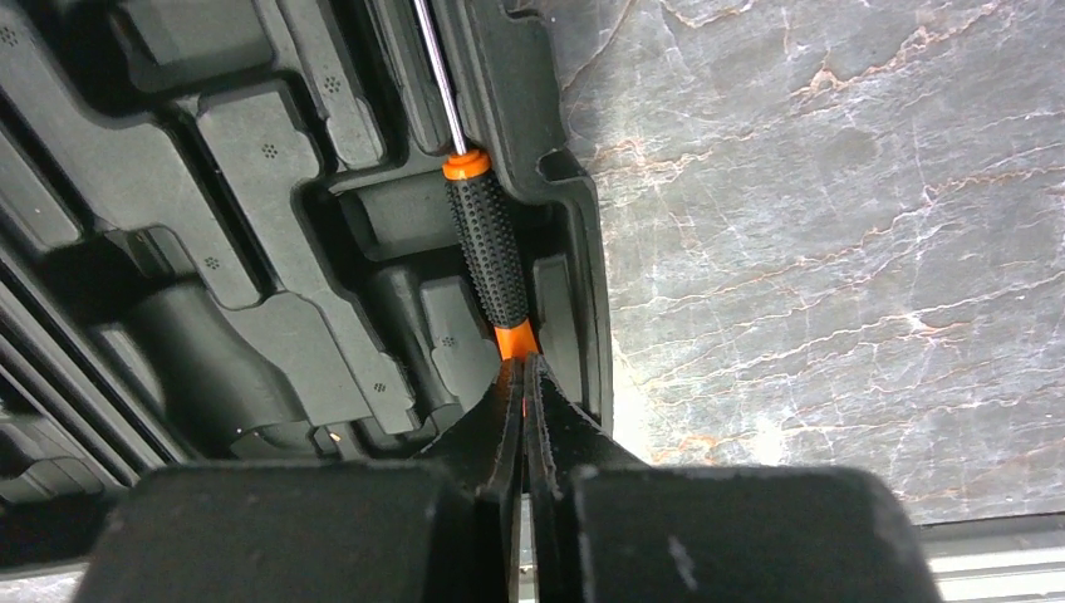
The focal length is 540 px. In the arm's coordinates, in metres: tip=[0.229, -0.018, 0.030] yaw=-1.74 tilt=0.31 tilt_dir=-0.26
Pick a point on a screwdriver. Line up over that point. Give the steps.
Screwdriver: at (475, 189)
Spot straight below the gripper: (523, 303)
Error right in the image ≈ -0.012 m
Error up in the image ≈ 0.050 m
Image right, in the arm's axes = (cos(yaw), sin(yaw)) = (cos(-1.74), sin(-1.74)) = (-0.168, -0.986)
Image up, in the arm's axes = (-sin(yaw), cos(yaw)) = (0.986, -0.168)
Move = error right * image right + error up * image up = -0.012 * (-0.168, -0.986) + 0.050 * (0.986, -0.168) = (0.051, 0.003) m
Goal = tip + move = (0.229, -0.018) + (0.051, 0.003) = (0.280, -0.015) m
Distance to move = sqrt(0.051^2 + 0.003^2) = 0.051 m
Lined up before the move (within 0.02 m)? 0.051 >= 0.02, so no
